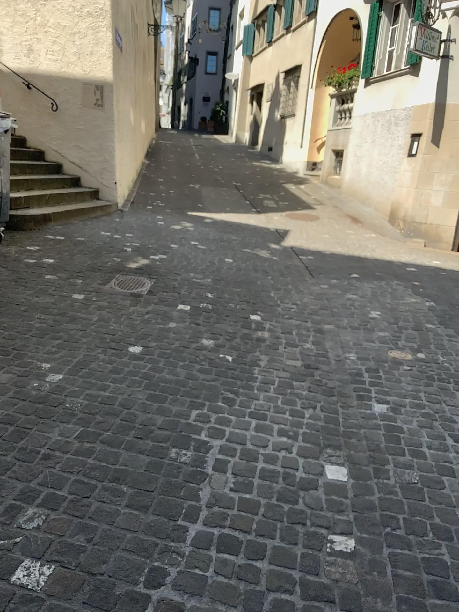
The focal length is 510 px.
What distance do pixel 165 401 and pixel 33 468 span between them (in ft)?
2.56

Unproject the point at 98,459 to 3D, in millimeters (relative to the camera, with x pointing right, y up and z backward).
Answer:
(-560, -655, -2158)

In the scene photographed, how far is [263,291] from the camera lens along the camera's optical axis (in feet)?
15.9

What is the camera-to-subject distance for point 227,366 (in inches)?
125

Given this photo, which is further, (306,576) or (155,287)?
(155,287)

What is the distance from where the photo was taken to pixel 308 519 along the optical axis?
196 centimetres

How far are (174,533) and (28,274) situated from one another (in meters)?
3.29

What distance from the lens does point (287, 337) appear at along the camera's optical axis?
3.80 meters

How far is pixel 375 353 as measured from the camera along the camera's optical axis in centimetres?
364

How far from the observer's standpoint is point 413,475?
229cm

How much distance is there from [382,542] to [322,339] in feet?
6.73

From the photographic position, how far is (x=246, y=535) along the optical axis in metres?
1.84

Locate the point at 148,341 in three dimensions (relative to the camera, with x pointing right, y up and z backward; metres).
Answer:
(-0.54, -0.25, -3.38)

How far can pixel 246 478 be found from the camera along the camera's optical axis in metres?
2.15

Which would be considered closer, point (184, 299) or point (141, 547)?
point (141, 547)

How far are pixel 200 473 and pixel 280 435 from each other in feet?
1.66

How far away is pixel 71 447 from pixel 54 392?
0.50m

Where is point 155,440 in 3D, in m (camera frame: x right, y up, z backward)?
(-0.34, -0.62, -2.34)

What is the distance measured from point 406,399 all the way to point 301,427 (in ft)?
2.61

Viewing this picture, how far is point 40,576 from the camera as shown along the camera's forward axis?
159cm
